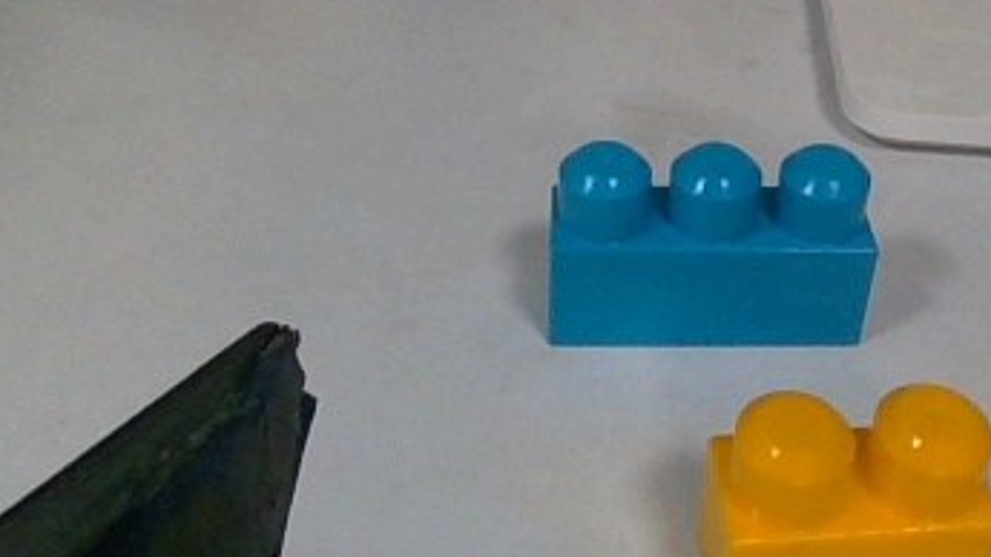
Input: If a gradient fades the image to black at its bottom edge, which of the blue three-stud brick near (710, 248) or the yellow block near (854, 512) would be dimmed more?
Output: The yellow block
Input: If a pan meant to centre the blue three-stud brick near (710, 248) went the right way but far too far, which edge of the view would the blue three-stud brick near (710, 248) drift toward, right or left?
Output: Left
